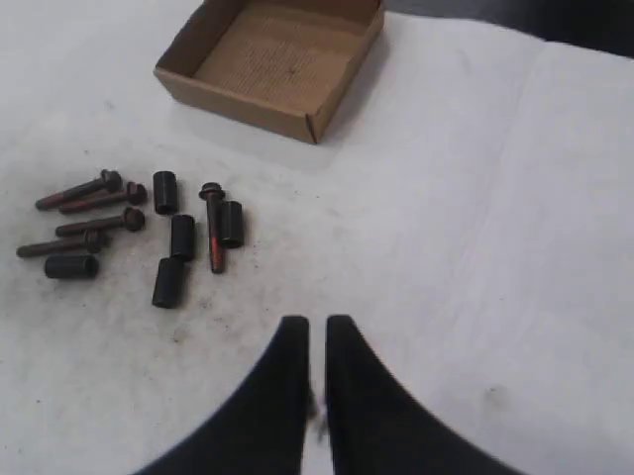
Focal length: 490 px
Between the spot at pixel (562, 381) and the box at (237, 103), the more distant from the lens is the box at (237, 103).
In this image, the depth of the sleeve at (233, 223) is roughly 14.4 inches.
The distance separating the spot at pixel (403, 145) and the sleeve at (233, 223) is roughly 5.8 inches.
